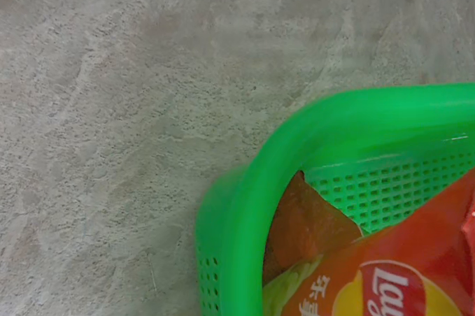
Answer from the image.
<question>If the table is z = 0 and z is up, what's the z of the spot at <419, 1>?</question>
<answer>About 0.0in.</answer>
